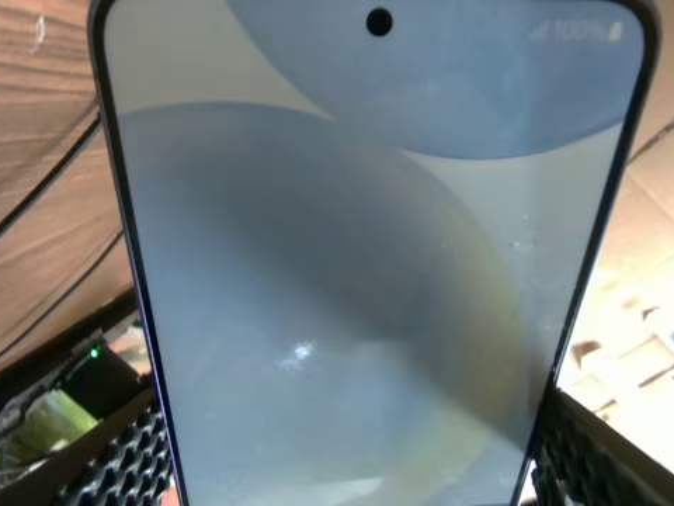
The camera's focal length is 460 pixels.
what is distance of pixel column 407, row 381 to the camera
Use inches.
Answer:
Depth: 3.4 in.
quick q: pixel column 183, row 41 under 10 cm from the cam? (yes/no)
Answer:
Yes.
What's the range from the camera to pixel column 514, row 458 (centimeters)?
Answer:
Looks like 9.3 cm.
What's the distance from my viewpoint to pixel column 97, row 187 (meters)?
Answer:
0.301 m, roughly.
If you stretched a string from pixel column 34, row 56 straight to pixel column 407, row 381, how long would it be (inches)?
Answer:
It's about 7.4 in.
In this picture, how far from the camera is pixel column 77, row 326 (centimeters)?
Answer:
It's about 48.1 cm away.
